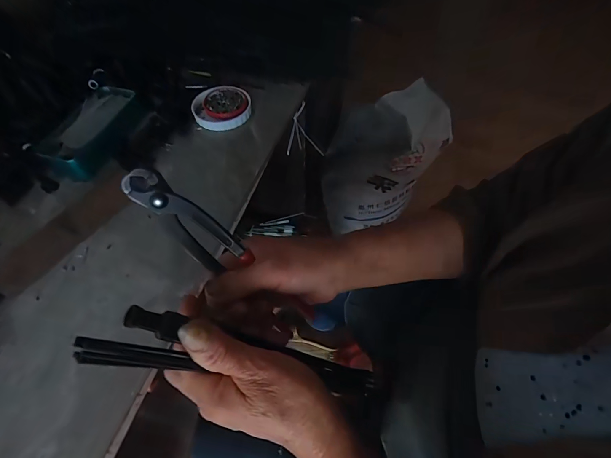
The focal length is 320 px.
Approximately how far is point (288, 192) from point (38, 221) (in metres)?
0.81

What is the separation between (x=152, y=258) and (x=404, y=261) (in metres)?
0.27

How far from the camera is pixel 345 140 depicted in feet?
3.56

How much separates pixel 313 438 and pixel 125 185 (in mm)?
205

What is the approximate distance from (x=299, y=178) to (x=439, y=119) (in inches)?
18.49

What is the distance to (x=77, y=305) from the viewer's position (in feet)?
1.08

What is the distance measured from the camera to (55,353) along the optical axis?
0.30m

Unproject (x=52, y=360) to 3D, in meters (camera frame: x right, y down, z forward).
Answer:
(-0.241, 0.125, 0.299)

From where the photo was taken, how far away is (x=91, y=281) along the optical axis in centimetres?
34.4

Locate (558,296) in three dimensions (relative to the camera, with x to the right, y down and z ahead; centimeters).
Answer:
(15.1, 4.0, 19.2)

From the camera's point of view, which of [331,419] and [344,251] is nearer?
[331,419]

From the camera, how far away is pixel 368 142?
1.06 metres

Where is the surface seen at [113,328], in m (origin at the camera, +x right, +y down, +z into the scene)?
(-0.195, 0.101, 0.319)

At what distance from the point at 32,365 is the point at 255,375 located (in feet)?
0.82

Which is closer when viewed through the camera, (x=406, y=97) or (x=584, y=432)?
(x=584, y=432)

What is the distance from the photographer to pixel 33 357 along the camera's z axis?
0.30 m

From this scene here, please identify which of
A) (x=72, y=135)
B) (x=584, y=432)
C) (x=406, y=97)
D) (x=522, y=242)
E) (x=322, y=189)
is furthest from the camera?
(x=322, y=189)

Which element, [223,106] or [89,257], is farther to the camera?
[223,106]

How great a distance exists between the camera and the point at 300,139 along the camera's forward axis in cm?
88.7

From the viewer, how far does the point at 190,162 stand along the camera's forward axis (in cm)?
44.6

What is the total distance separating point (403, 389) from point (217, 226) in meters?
0.31

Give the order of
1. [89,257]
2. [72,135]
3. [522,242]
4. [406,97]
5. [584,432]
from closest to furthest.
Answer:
[584,432] → [522,242] → [89,257] → [72,135] → [406,97]

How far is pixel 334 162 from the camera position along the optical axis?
3.587ft
